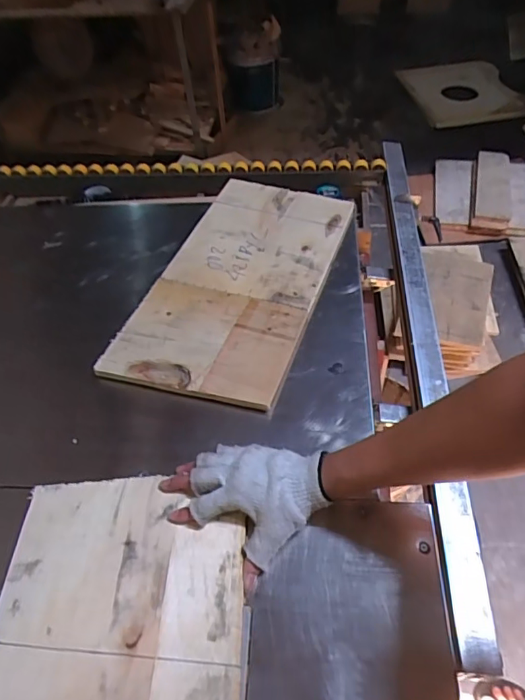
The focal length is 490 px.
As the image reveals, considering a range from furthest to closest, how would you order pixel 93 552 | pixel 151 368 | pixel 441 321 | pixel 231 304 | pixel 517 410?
1. pixel 441 321
2. pixel 231 304
3. pixel 151 368
4. pixel 93 552
5. pixel 517 410

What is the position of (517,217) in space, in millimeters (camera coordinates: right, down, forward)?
(895, -466, 1711)

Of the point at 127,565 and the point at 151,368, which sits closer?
the point at 127,565

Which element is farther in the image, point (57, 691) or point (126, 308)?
point (126, 308)

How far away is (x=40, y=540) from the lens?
1.754ft

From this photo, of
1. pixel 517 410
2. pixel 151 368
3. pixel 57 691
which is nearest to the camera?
pixel 517 410

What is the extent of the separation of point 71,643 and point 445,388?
0.517 meters

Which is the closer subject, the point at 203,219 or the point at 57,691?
the point at 57,691

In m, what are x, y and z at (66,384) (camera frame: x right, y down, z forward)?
(-0.276, 0.049, 0.687)

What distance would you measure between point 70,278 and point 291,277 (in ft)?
1.256

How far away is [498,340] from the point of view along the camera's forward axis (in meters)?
1.494

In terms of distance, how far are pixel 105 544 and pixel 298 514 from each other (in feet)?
0.691

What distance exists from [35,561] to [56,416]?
0.620 ft

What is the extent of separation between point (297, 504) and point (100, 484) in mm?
232

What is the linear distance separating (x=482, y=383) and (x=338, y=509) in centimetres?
22.3

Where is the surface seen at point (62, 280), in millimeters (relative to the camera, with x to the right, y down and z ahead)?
(-341, -119, 832)

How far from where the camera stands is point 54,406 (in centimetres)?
66.1

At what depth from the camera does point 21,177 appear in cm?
105.8

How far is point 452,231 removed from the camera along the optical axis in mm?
1727

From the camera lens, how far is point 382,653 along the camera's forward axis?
0.463m

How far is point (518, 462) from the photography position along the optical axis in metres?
0.385

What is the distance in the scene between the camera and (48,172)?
1.050m

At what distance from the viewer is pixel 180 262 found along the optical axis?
2.632ft
